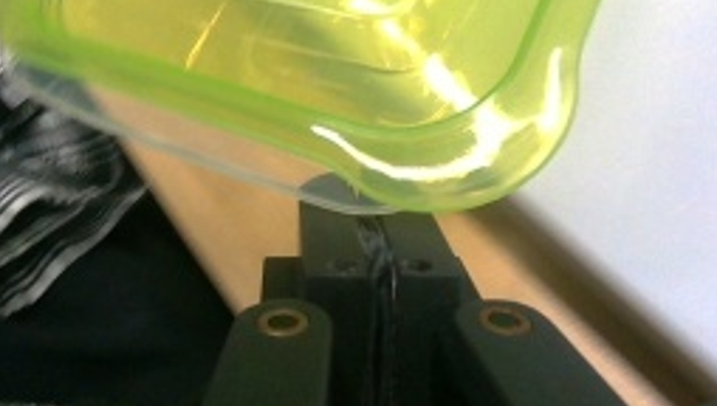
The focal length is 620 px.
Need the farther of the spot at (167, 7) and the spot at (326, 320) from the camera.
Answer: The spot at (167, 7)
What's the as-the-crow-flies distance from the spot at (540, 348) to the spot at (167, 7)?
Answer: 14.7 cm
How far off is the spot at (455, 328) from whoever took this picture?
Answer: 7.3 cm
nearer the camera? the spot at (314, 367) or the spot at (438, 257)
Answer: The spot at (314, 367)
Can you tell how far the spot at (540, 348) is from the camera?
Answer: 6.9 cm
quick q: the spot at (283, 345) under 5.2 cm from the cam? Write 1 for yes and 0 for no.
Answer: 0
